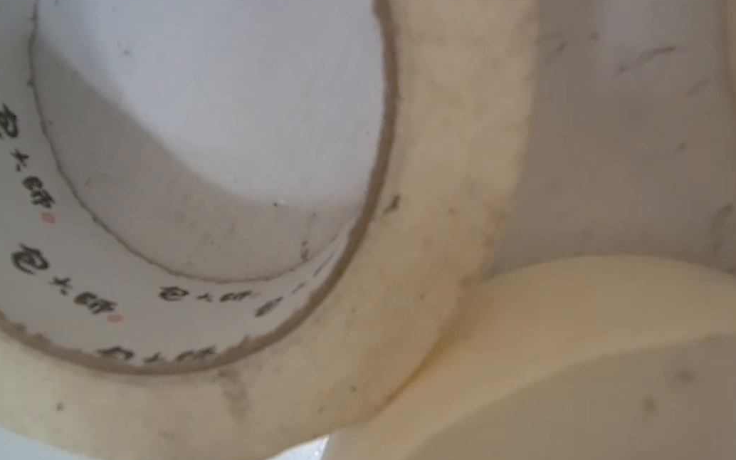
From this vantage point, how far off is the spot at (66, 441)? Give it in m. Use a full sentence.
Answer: The camera is separated from the spot at (66, 441) by 0.079 metres.
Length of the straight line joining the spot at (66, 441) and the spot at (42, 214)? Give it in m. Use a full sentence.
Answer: The distance separating the spot at (66, 441) and the spot at (42, 214) is roughly 0.043 metres.
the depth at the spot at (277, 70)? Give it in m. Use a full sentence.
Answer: Measured from the camera, the spot at (277, 70) is 0.097 metres away.
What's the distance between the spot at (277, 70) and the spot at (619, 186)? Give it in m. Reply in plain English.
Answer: Straight-line distance, the spot at (277, 70) to the spot at (619, 186): 0.071 metres.
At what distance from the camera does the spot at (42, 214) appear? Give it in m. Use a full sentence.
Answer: Seen from the camera, the spot at (42, 214) lies at a depth of 0.097 metres.
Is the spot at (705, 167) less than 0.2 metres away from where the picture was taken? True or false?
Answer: true
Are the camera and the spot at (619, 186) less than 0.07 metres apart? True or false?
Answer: false
